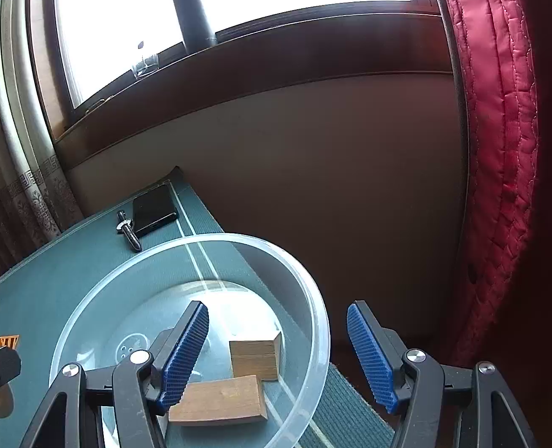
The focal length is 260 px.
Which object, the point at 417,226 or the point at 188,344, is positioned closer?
the point at 188,344

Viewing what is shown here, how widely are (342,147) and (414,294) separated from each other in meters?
0.424

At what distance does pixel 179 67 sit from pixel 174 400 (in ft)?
1.711

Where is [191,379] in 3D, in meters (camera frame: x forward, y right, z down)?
(0.148, -0.059, 0.106)

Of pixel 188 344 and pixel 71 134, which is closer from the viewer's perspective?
pixel 188 344

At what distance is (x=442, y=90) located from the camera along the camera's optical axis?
0.341 metres

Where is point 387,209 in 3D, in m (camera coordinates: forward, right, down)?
(0.485, 0.221, -0.031)

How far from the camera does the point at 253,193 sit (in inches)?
20.99

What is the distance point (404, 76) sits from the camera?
0.348m

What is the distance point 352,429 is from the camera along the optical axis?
0.103 meters

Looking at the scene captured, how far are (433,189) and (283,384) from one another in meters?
0.458

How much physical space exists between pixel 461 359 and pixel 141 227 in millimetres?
571

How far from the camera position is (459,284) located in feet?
1.187

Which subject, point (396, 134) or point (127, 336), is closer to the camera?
point (127, 336)

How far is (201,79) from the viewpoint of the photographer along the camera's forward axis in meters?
0.421

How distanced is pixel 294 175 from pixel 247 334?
0.368m

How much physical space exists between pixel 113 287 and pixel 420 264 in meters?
0.593

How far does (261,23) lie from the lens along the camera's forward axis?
42.1 cm

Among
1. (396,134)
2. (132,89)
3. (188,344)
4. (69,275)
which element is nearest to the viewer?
(188,344)

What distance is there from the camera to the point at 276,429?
0.112 meters

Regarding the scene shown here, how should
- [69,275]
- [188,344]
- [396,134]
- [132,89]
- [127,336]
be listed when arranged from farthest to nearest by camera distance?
[132,89] → [396,134] → [69,275] → [127,336] → [188,344]

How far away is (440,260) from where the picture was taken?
0.516 meters

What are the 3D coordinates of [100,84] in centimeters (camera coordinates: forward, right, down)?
(56.2, -52.5, -42.4)
